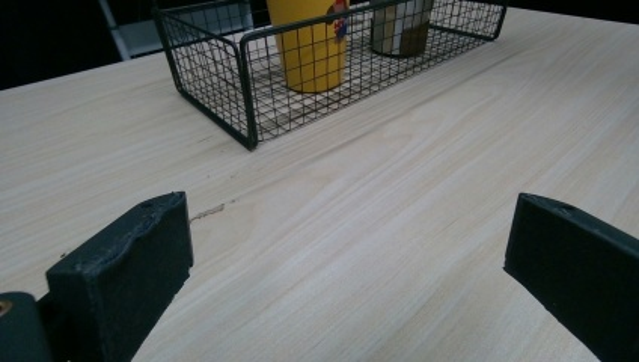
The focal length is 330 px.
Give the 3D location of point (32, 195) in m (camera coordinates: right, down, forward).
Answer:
(-0.190, 0.010, 0.215)

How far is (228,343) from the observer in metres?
0.133

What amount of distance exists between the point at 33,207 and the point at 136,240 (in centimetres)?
20.5

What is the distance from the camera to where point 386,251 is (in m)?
0.166

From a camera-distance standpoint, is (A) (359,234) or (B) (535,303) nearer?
(B) (535,303)

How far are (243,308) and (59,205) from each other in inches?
5.91

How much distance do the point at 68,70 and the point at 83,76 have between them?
2.304 ft

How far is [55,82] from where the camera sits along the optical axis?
1.217ft

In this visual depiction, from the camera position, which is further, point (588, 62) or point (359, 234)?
point (588, 62)

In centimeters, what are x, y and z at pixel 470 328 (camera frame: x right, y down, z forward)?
(6.3, 6.1, 13.3)

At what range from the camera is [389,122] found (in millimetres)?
268

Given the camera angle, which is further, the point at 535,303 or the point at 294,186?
the point at 294,186

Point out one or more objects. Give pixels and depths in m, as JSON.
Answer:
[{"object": "yellow cup", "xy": [311, 46], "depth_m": 0.286}, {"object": "basket", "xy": [249, 97], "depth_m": 0.220}]

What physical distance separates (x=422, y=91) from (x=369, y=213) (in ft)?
0.579

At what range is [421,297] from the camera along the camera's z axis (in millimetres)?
145

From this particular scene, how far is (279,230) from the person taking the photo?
0.181m

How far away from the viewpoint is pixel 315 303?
14.5cm

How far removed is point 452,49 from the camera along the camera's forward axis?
1.315 ft
